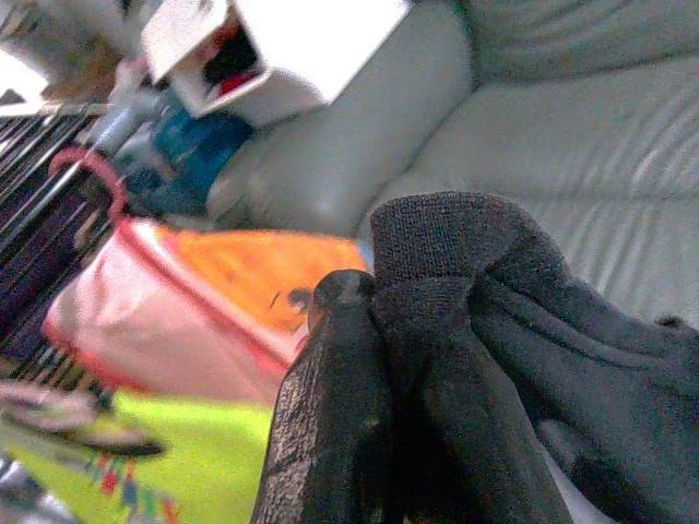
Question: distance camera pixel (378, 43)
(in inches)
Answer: Around 31.8in.

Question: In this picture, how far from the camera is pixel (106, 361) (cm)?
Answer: Around 41.4cm.

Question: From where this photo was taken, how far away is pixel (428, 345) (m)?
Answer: Around 0.069m.

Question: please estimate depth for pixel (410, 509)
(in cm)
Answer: Around 6.2cm.

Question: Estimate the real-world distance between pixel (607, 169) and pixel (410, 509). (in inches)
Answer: Around 25.0in.

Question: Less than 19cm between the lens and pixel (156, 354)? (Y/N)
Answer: N.

